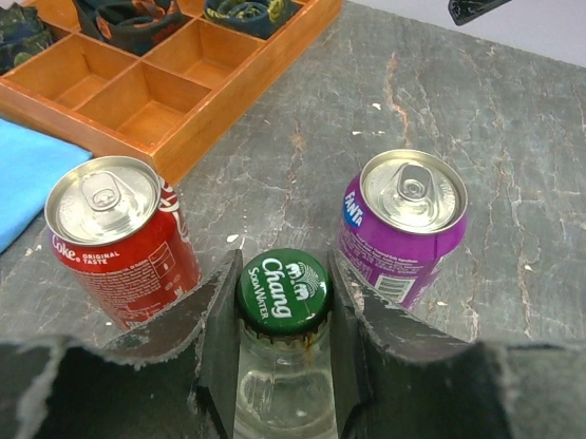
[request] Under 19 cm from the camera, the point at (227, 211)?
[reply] No
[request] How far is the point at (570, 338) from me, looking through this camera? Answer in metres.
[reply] Roughly 0.283 m
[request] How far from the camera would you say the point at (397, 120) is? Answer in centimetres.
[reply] Roughly 40.3 cm
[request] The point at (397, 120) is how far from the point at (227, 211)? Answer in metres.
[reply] Roughly 0.193 m
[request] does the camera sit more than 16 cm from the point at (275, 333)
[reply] No
